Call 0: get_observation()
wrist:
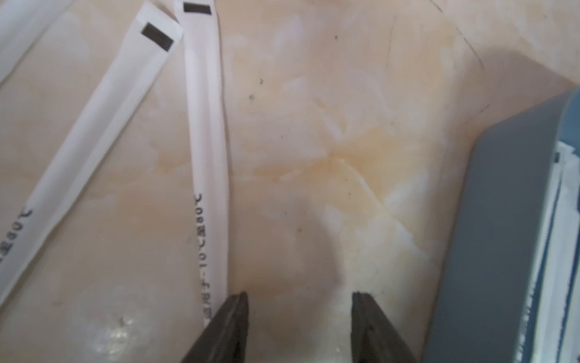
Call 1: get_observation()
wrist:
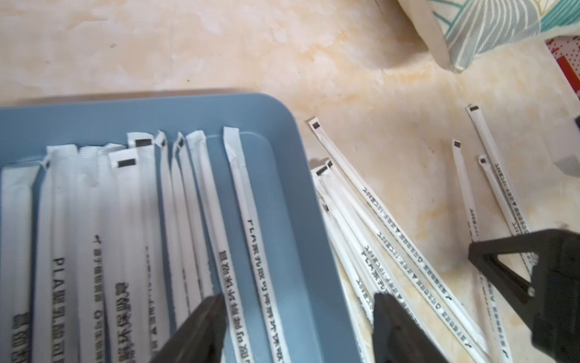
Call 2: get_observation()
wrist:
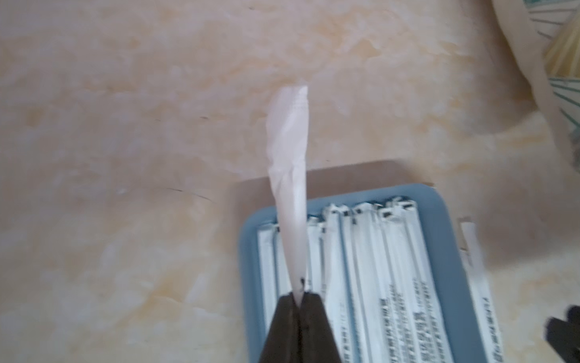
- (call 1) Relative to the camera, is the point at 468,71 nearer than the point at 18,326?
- no
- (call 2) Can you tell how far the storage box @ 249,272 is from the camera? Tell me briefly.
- 242mm or so.
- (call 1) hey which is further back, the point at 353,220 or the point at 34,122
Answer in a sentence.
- The point at 353,220 is further away.
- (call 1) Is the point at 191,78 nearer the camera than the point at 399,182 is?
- yes
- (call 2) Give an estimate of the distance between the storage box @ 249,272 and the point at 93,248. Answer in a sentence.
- The distance is about 136mm.
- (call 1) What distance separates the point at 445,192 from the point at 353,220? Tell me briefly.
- Around 113mm.
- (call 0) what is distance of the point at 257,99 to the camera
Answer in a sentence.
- Its depth is about 105mm.
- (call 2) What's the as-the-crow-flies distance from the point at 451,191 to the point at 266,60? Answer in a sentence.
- They're about 238mm apart.
